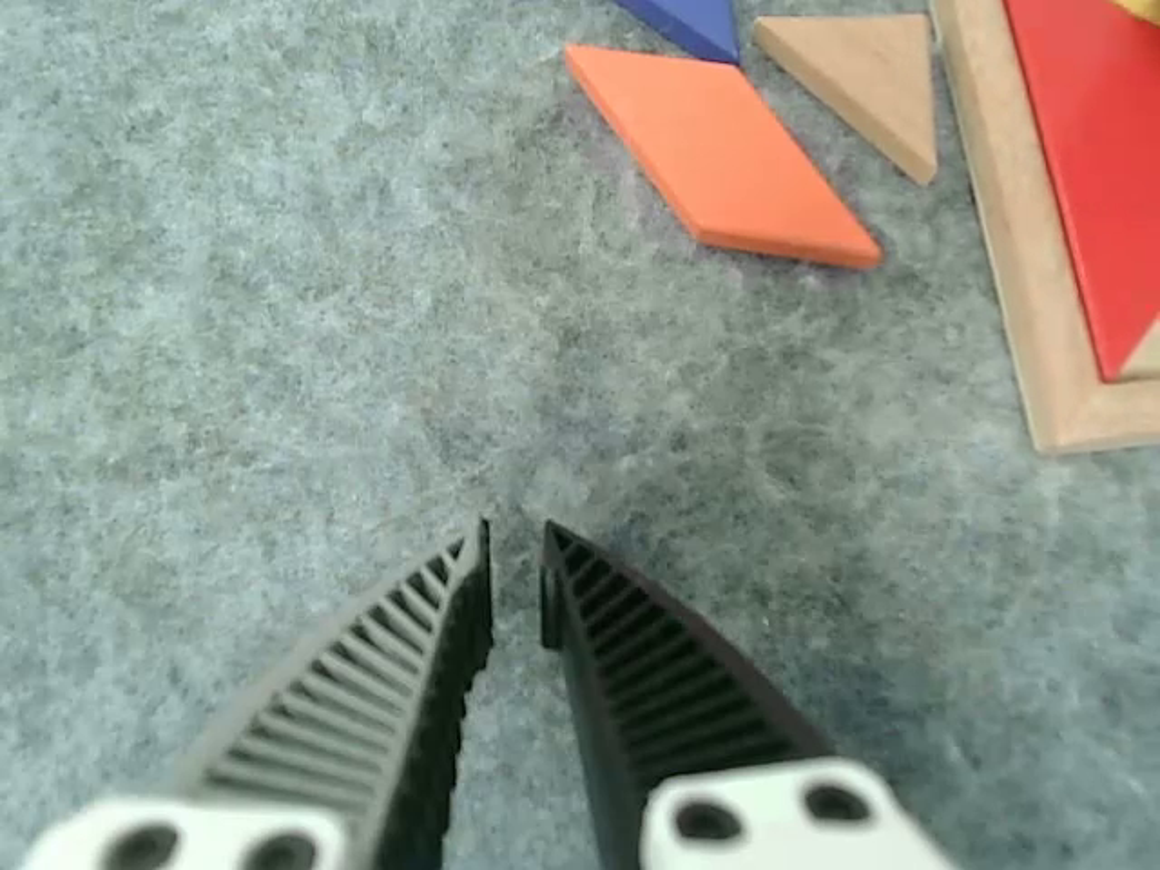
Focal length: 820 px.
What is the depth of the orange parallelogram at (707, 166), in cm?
15.6
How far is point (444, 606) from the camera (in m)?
0.108
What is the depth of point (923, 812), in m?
0.131
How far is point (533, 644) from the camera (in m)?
0.141
